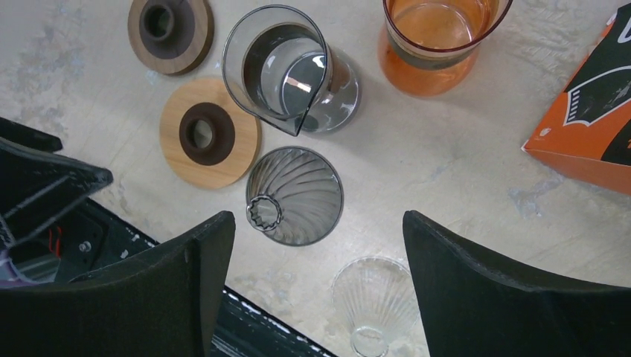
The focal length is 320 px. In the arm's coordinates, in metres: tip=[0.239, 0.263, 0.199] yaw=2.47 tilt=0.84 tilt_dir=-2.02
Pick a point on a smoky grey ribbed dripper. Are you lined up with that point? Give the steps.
Smoky grey ribbed dripper: pixel (298, 195)
Where the gripper would land if it went straight down: (364, 183)
Offset right in the image ≈ -0.070 m
Offset up in the image ≈ -0.013 m
Image right, in the arm's axes = (cos(yaw), sin(yaw)) = (cos(2.47), sin(2.47)) = (-0.783, 0.622)
Image up, in the arm's axes = (-sin(yaw), cos(yaw)) = (-0.622, -0.783)
Move = offset right × image right + offset up × image up = -0.070 × (-0.783, 0.622) + (-0.013) × (-0.622, -0.783) = (0.063, -0.033) m
New position = tip + move = (0.239, 0.263) + (0.063, -0.033) = (0.302, 0.230) m
Length of the move = √(0.063² + (-0.033)²) = 0.071 m
Lined up (within 0.02 m)? 0.071 ≥ 0.02, so no
